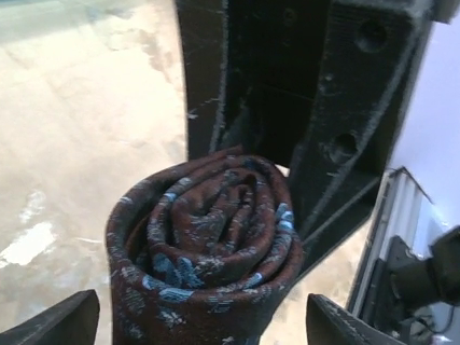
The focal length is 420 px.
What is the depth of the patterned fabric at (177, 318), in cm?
10.4
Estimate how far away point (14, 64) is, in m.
0.369
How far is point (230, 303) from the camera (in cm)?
9.1
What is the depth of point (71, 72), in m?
0.405
